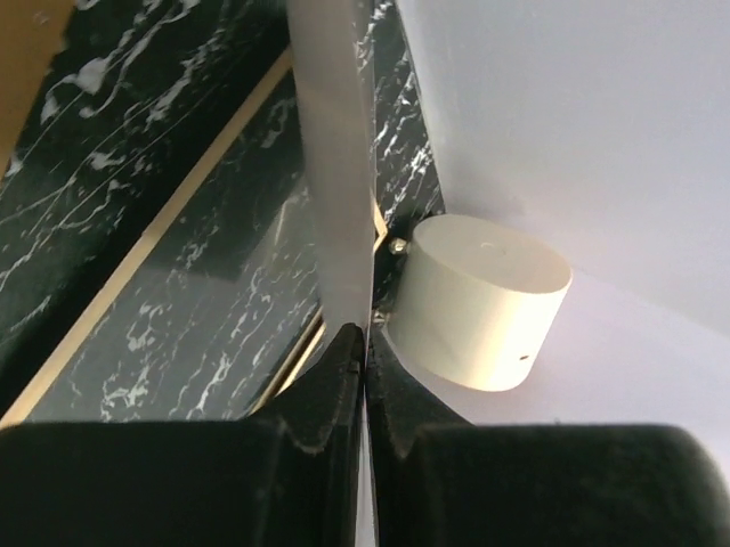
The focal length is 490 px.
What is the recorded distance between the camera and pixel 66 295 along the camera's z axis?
12.15 inches

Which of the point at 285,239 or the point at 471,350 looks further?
the point at 471,350

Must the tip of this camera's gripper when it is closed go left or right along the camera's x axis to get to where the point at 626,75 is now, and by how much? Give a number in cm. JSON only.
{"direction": "right", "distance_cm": 23.9}

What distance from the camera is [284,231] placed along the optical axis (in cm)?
48.6

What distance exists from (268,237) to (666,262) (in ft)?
1.909

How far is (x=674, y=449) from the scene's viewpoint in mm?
33

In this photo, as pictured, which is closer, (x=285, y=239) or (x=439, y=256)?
(x=285, y=239)

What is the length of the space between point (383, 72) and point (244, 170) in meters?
0.203

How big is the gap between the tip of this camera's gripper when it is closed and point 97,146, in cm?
22.3

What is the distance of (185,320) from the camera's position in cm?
41.8

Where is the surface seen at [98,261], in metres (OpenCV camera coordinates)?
(-0.172, -0.008, 0.318)

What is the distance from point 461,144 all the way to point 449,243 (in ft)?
0.464

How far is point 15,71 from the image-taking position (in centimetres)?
22.8

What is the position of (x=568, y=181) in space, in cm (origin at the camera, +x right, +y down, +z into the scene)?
(27.0, -12.2, 65.1)

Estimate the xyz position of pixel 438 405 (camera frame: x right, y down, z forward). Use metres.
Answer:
(0.012, 0.022, 0.083)

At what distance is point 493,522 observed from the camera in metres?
0.030

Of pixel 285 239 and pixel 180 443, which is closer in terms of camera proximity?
pixel 180 443

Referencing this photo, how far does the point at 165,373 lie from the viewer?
42.5cm

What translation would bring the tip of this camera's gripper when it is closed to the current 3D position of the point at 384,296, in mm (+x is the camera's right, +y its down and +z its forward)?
(32, 17, 618)

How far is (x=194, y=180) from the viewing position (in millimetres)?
329

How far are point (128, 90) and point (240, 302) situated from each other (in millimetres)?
234

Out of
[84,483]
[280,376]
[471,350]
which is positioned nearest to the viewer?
[84,483]

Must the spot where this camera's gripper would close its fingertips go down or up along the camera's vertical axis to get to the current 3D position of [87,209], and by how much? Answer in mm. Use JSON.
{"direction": "up", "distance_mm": 58}

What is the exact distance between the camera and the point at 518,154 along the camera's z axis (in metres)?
0.654

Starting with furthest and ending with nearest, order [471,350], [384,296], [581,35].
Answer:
[384,296]
[471,350]
[581,35]

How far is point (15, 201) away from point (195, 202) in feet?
0.408

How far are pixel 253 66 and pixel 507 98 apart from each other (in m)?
0.319
